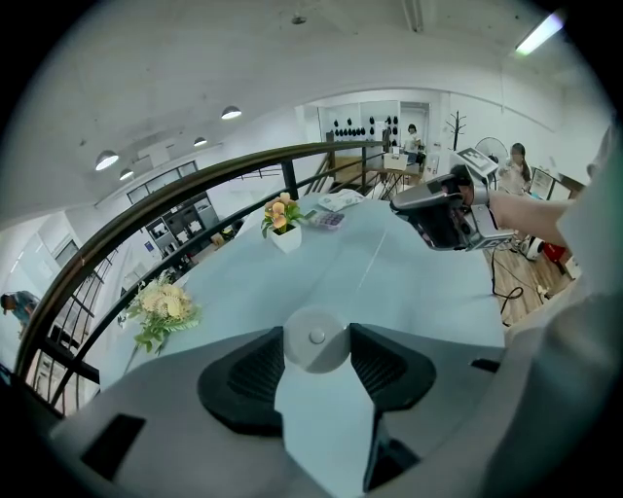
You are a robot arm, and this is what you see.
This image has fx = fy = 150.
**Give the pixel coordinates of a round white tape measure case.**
x=314, y=351

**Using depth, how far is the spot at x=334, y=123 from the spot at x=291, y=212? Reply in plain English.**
As the crow flies, the spot at x=334, y=123 to the spot at x=291, y=212 is 526cm.

